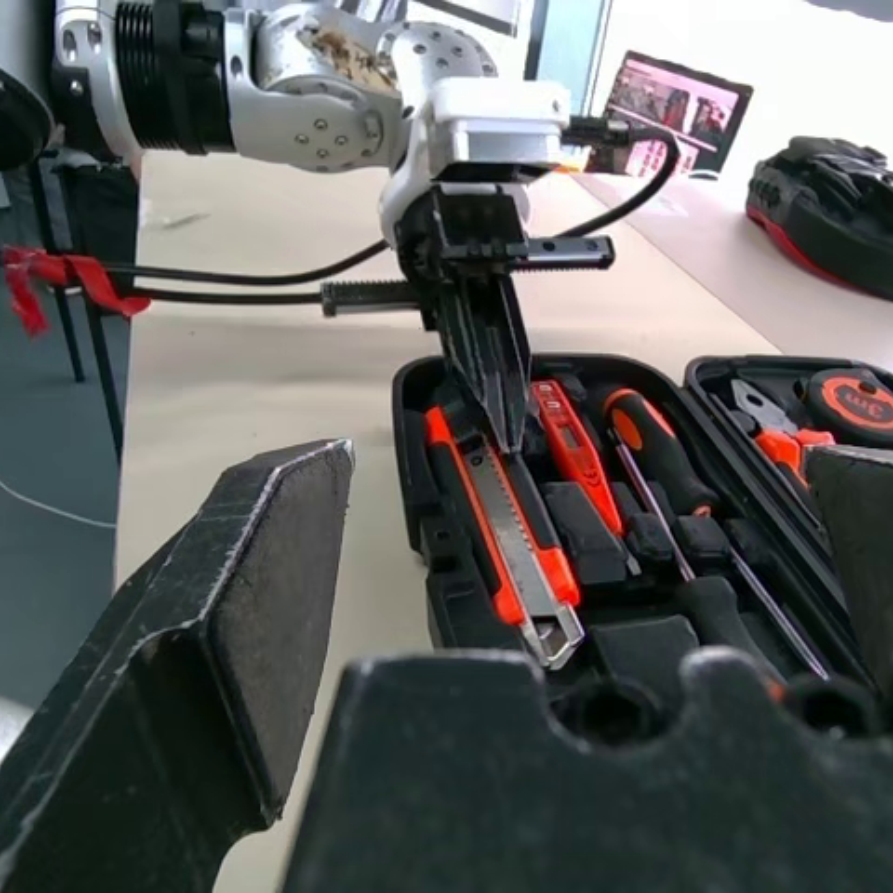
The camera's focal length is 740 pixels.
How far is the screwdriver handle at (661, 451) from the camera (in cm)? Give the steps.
Real span ≈ 1.9 cm
Edges: (640, 466), (677, 441)
Apparent span = √((677 - 640)² + (466 - 441)²) = 45 px
Depth = focal length · real span / apparent span = 740 · 1.9 / 45 = 31.2 cm
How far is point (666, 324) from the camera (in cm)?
49.0
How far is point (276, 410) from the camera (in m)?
0.33
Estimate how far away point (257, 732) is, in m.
0.06
